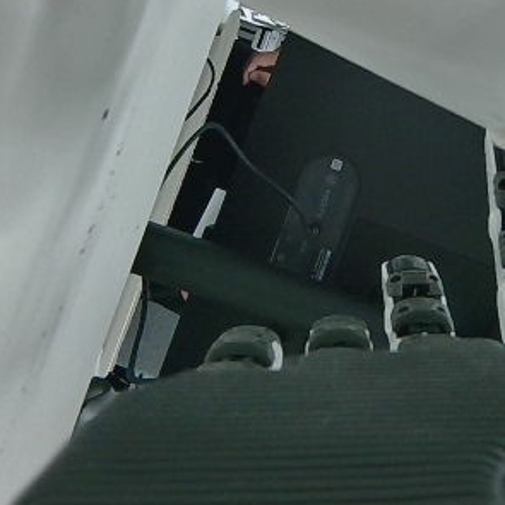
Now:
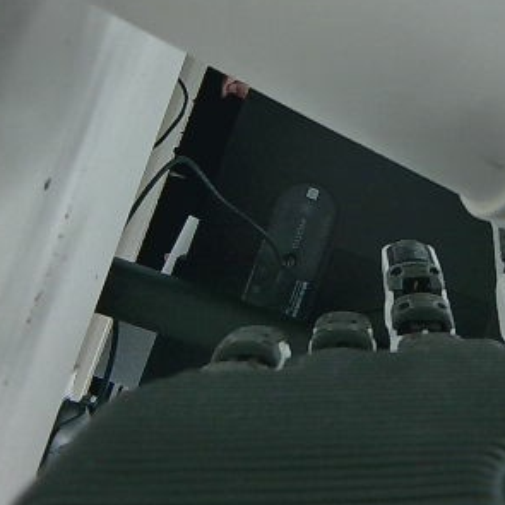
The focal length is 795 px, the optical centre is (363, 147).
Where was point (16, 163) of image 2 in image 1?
[84, 84]
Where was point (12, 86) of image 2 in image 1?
[86, 6]
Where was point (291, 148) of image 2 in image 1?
[316, 121]
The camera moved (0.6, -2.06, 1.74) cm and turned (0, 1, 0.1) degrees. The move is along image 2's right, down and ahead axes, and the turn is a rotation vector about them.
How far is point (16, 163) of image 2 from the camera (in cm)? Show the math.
In image 1: (84, 84)
Lens distortion: small
Without the rotation = (84, 84) rotated by (0, -1, -0.1) degrees = (68, 84)
Parallax in y = 84 − 163 = -79 px
Pixels from centre = 84 − 147 = -63 px
Depth = (focal length × move down − pixels from centre × move ahead) / parallax = (795 × (-2.06) − (-63) × 1.74) / (-79) = (-1637.7 − (-109.62)) / (-79) = -1528.08 / (-79) = 19.3 cm
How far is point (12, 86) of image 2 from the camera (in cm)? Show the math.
In image 1: (86, 6)
Lens distortion: small
Without the rotation = (86, 6) rotated by (0, -1, -0.1) degrees = (70, 6)
Parallax in y = 6 − 86 = -80 px
Pixels from centre = 6 − 147 = -141 px
Depth = (focal length × move down − pixels from centre × move ahead) / parallax = (795 × (-2.06) − (-141) × 1.74) / (-80) = (-1637.7 − (-245.34)) / (-80) = -1392.36 / (-80) = 17.4 cm
